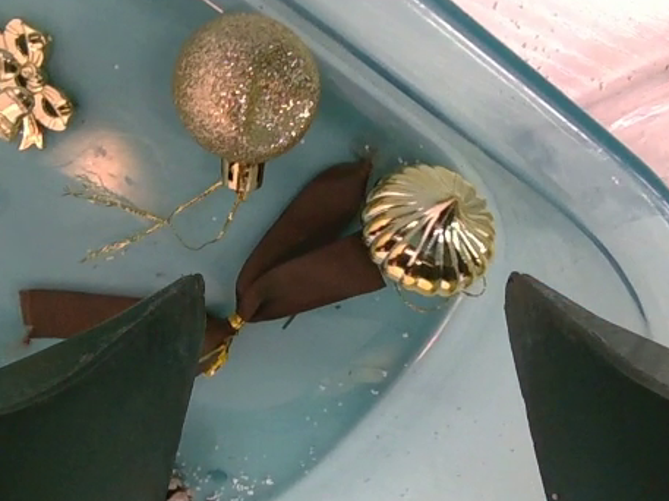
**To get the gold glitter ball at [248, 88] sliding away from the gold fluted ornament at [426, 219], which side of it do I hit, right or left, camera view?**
right

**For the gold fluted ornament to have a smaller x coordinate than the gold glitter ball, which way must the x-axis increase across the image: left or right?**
left

